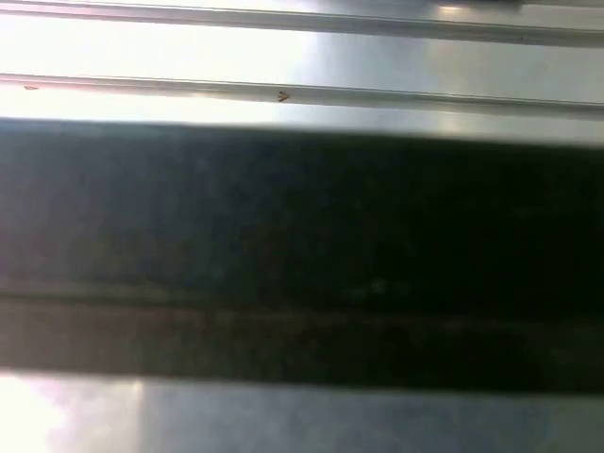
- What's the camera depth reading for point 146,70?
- 19.7 cm
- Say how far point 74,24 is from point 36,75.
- 3.4 cm
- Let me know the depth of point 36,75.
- 19.6 cm
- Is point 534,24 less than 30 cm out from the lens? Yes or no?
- Yes
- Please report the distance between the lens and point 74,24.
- 19.7 cm
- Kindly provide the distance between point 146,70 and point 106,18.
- 3.6 cm
